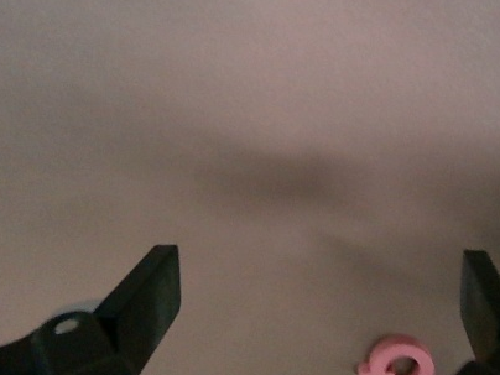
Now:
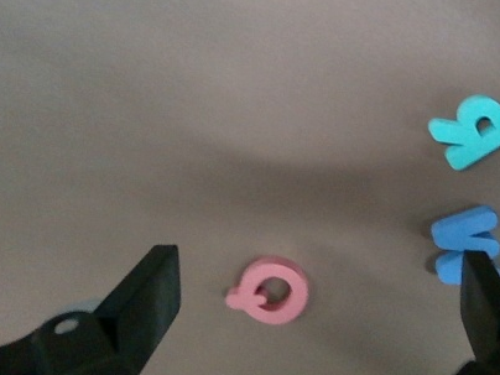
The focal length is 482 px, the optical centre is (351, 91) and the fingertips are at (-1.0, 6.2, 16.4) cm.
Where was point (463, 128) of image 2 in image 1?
out of view
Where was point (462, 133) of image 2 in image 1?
out of view
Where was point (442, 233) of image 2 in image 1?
out of view
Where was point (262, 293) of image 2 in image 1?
[392, 370]
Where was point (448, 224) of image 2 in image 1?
out of view
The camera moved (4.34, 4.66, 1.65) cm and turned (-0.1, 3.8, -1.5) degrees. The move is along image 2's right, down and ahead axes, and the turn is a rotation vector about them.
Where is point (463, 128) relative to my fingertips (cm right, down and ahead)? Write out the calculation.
Match in image 1: out of view, so can't triangulate
Estimated depth ≈ 22.0 cm
Right of the camera = (x − centre x) × depth / focal length = (463 − 351) × 22.0 / 482 = 5.1 cm
Down from the camera = (y − centre y) × depth / focal length = (128 − 91) × 22.0 / 482 = 1.7 cm
From the fingertips = (right, down, depth) − fingertips = (5.1, 1.7, 22.0) − (-1.0, 6.2, 16.4) = (6.1, -4.5, 5.6) cm
Is that point where the fingertips would close? no
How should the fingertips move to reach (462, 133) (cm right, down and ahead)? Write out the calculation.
Match in image 1: out of view, so can't triangulate
Estimated depth ≈ 22.0 cm
Right of the camera = (x − centre x) × depth / focal length = (462 − 351) × 22.0 / 482 = 5.1 cm
Down from the camera = (y − centre y) × depth / focal length = (133 − 91) × 22.0 / 482 = 1.9 cm
From the fingertips = (right, down, depth) − fingertips = (5.1, 1.9, 22.0) − (-1.0, 6.2, 16.4) = (6.1, -4.3, 5.6) cm
Is that point where the fingertips would close? no
